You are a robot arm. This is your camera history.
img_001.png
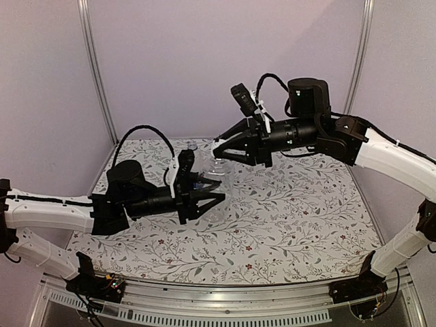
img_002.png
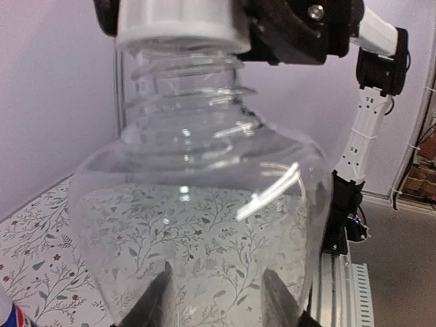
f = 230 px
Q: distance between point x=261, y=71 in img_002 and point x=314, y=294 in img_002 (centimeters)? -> 57.0 centimeters
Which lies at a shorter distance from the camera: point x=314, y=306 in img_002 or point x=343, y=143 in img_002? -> point x=314, y=306 in img_002
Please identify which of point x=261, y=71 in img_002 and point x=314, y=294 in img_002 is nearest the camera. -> point x=314, y=294 in img_002
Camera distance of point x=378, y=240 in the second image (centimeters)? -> 46.2 centimeters
